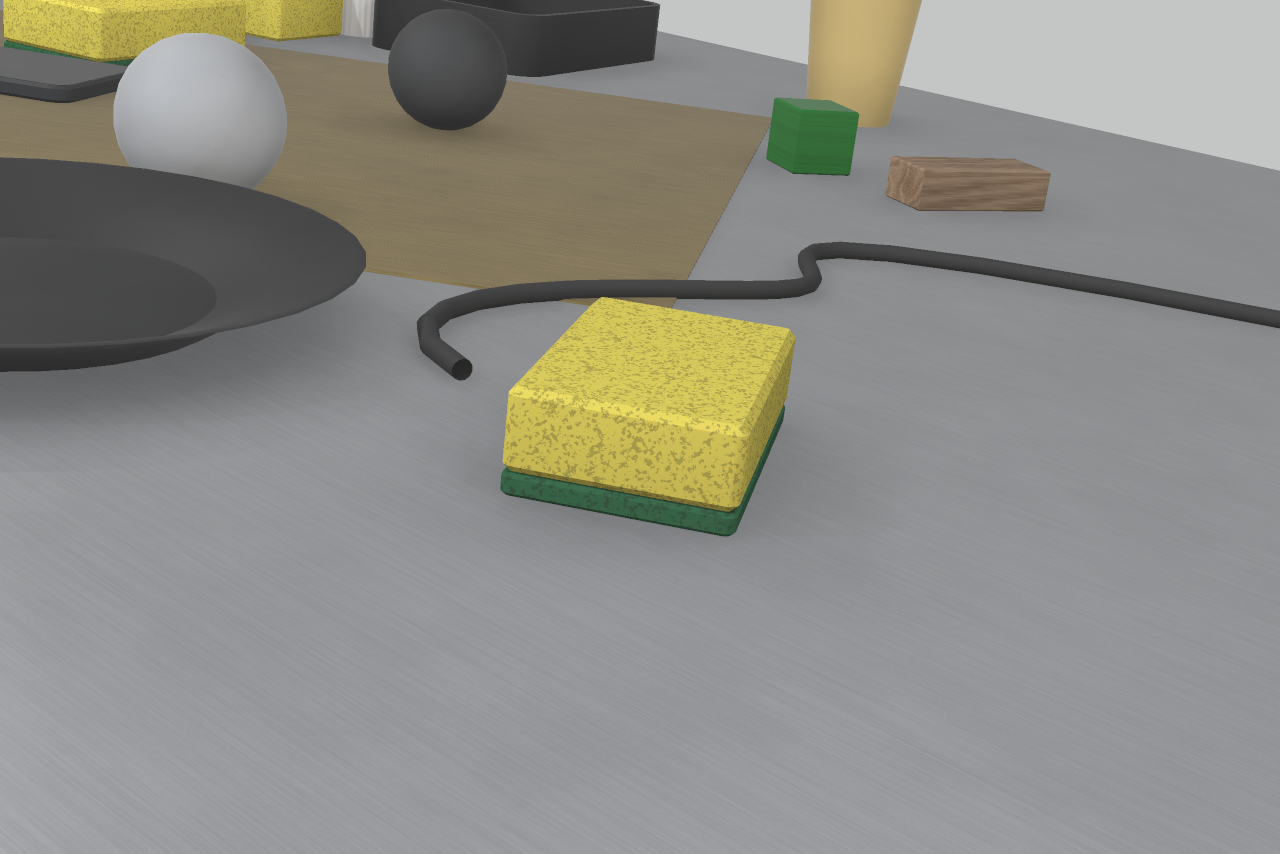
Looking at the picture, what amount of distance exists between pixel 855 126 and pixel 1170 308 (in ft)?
0.716

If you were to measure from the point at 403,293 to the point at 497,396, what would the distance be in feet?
0.322

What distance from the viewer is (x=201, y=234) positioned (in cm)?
55.5

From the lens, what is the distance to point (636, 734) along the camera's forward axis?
0.307 metres

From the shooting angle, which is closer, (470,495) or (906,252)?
(470,495)

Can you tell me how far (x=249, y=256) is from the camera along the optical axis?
1.762 ft

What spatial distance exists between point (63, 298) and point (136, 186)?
0.094 metres

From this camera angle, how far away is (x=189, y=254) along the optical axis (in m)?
0.545

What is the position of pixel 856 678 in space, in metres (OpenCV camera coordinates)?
(0.043, 0.050, 0.337)

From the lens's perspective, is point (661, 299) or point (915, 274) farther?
point (915, 274)

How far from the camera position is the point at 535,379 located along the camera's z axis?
401 millimetres

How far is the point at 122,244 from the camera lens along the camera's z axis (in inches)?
21.74

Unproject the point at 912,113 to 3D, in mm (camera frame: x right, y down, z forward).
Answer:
(167, -193, 1033)

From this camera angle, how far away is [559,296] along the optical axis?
0.561m

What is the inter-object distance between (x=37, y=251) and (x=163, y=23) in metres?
0.375

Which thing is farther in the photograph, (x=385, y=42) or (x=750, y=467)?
(x=385, y=42)

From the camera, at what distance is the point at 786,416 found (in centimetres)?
48.1
